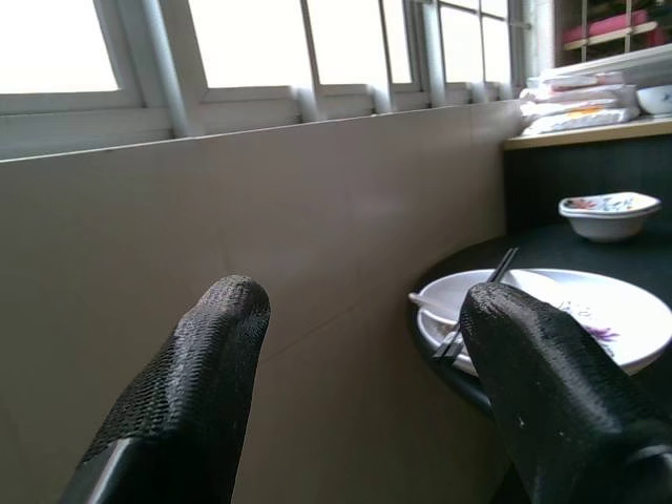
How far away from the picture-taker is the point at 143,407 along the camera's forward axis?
0.06 meters

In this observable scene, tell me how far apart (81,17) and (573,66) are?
0.94 metres

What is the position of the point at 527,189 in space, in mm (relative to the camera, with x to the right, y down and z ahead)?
(383, -129, 880)

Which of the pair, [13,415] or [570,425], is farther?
[13,415]

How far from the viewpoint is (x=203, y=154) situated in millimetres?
371

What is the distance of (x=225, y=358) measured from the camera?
7.2 cm

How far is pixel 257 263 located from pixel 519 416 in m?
0.36

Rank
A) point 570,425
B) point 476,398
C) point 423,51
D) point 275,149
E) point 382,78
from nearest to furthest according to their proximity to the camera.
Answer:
point 570,425 → point 476,398 → point 275,149 → point 382,78 → point 423,51

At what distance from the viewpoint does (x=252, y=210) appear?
41.2 centimetres

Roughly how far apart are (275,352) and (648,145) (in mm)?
762

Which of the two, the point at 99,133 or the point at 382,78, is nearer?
the point at 99,133

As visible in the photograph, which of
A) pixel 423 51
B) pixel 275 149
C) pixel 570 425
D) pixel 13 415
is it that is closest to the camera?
pixel 570 425

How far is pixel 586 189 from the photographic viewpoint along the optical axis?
82.9cm

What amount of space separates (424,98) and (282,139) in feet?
1.55

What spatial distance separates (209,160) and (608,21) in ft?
3.79

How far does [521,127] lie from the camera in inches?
36.85

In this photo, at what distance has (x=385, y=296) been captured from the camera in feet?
1.92

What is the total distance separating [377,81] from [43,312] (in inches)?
22.45

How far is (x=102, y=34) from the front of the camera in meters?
0.39

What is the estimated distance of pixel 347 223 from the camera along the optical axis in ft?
1.71

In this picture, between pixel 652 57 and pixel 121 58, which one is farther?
pixel 652 57

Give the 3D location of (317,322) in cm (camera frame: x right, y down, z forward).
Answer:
(-2.7, 8.1, 49.1)

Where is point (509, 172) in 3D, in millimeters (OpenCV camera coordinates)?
(349, -165, 888)
